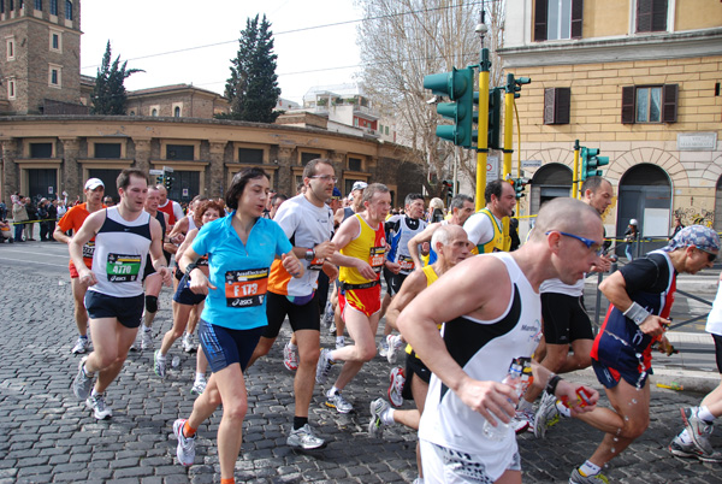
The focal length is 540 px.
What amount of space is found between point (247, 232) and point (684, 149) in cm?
2415

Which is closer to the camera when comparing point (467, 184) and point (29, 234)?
point (29, 234)

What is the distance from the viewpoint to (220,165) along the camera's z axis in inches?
1554

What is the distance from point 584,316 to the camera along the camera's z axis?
4.68 m

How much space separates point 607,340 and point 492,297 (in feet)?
6.54

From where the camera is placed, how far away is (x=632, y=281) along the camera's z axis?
3510 mm

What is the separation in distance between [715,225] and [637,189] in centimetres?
327

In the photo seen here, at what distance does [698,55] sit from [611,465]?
77.5 ft

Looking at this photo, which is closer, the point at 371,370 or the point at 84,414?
the point at 84,414

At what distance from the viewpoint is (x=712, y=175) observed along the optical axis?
22500 mm

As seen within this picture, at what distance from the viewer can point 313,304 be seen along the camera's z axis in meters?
4.57

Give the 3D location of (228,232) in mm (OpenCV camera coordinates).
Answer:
(-884, -60, 3621)

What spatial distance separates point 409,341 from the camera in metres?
2.00

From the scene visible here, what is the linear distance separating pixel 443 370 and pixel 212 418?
3.26m

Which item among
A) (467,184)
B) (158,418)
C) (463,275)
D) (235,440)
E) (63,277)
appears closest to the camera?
(463,275)

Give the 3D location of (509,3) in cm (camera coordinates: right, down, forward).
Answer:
(661, -1062, 2423)

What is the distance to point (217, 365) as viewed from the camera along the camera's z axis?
3373 mm

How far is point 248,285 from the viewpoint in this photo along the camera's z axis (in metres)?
3.58

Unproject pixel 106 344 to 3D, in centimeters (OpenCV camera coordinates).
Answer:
(-211, 85, 452)

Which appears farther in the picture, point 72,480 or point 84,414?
point 84,414

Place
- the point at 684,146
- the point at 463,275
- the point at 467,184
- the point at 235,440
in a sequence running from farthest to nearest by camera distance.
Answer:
the point at 467,184 > the point at 684,146 > the point at 235,440 > the point at 463,275

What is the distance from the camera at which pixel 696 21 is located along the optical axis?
22.0m

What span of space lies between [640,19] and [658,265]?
23.4 m
